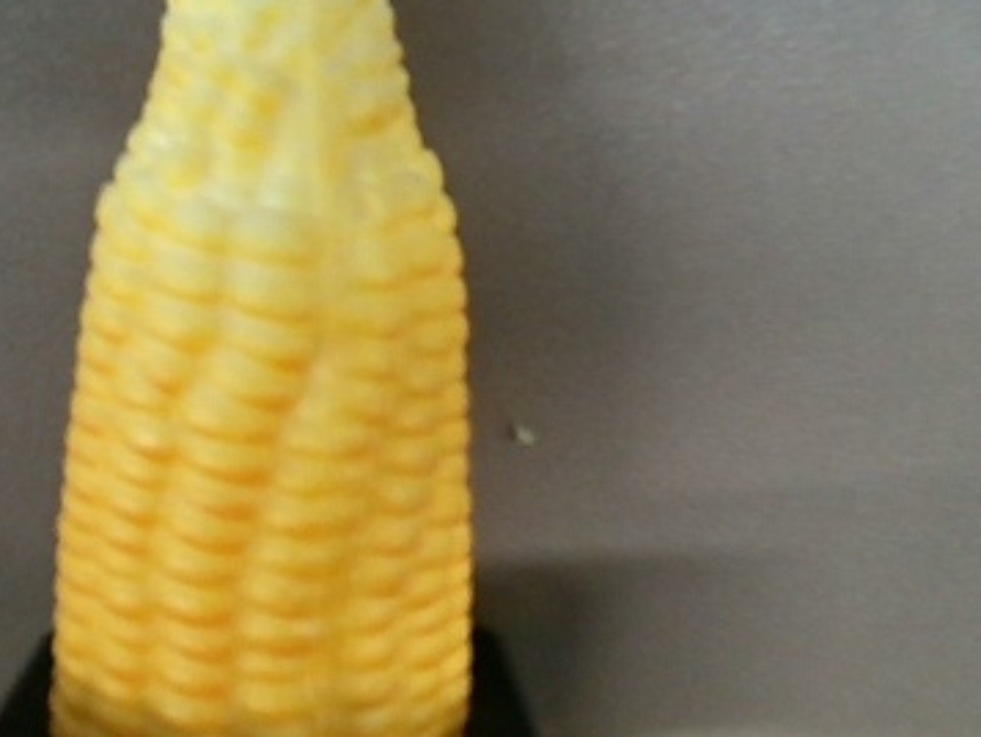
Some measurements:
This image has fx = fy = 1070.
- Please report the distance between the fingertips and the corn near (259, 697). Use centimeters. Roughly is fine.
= 6
